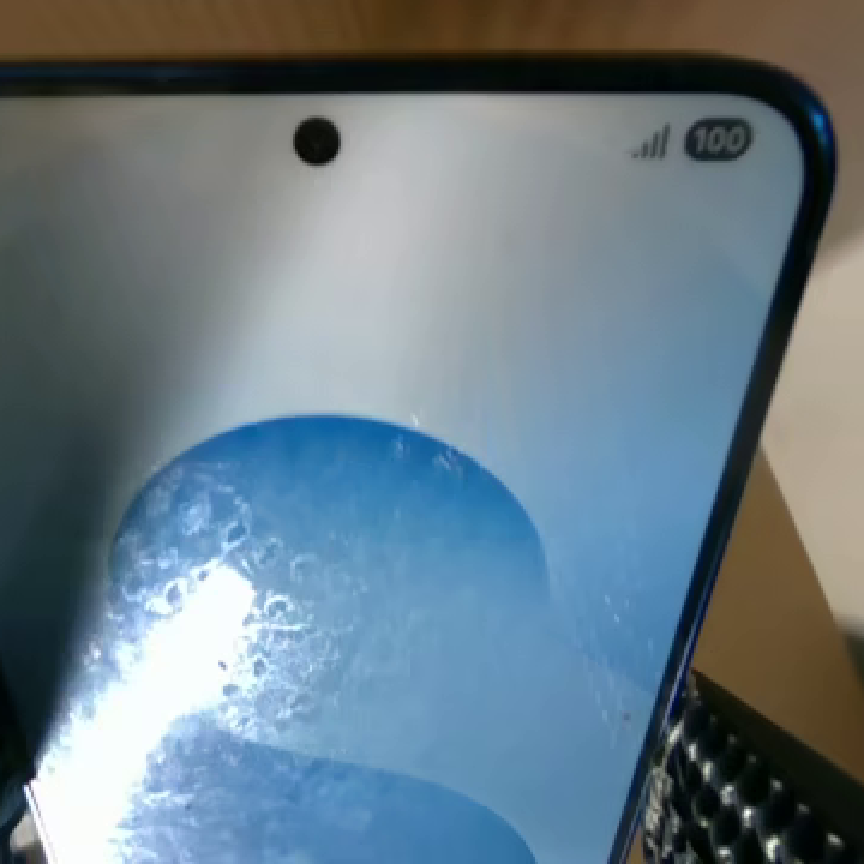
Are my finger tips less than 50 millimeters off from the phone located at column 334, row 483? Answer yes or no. yes
